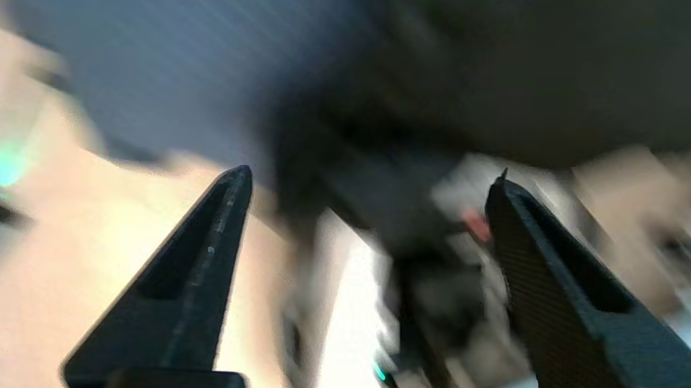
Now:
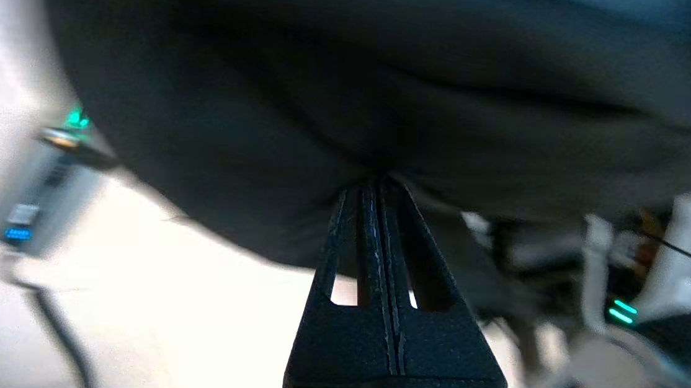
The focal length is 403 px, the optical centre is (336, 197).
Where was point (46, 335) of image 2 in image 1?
out of view
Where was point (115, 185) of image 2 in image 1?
[30, 244]
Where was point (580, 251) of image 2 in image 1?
[484, 292]
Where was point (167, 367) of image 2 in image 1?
out of view
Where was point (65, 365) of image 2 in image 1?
out of view
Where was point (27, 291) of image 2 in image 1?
out of view
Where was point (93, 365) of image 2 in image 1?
out of view
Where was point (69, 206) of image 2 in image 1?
out of view
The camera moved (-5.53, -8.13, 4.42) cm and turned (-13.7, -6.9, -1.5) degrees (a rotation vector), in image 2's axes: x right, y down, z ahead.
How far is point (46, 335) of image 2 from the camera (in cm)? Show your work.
In image 1: out of view, so can't triangulate
Estimated depth ≈ 81.7 cm
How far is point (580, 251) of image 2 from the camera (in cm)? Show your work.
In image 1: (484, 292)
Lens distortion: small
With the camera's turn undone = (484, 292) rotated by (13.7, 6.9, 1.5) degrees = (535, 201)
Disparity in y = 201 − 251 = -50 px
Pixels from centre = 201 − 197 = 4 px
Depth = (focal length × move down − pixels from centre × move ahead) ÷ disparity = (403 × (-8.13) − 4 × 4.42) ÷ (-50) = (-3276.39 − 17.68) ÷ (-50) = -3294.07 ÷ (-50) = 65.9 cm
